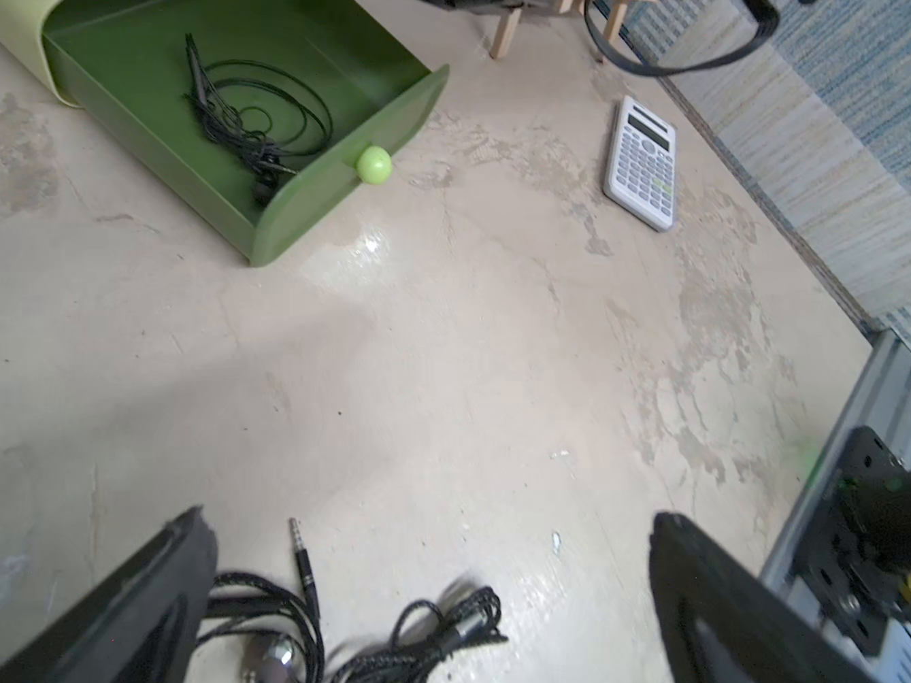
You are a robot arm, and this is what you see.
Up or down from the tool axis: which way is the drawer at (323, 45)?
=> up
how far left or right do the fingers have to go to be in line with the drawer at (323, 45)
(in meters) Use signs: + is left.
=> +0.094
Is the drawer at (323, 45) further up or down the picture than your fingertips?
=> up
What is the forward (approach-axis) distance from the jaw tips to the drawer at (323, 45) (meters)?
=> 0.360
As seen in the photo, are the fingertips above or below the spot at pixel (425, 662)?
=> above
